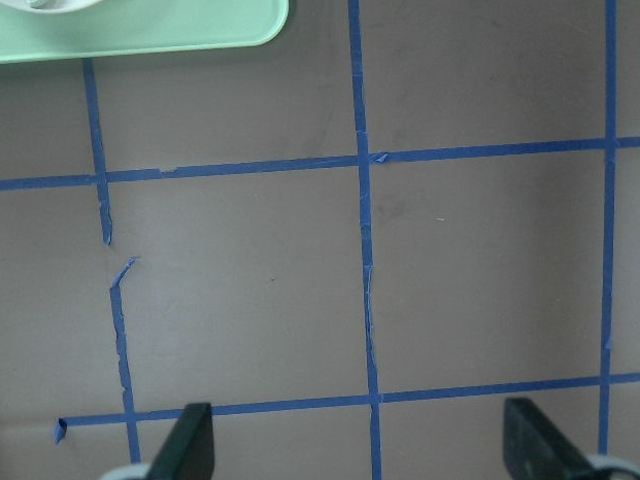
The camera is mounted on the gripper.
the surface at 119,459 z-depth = 48cm
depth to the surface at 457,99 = 44cm
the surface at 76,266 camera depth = 45cm
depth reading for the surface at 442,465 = 49cm
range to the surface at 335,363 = 47cm
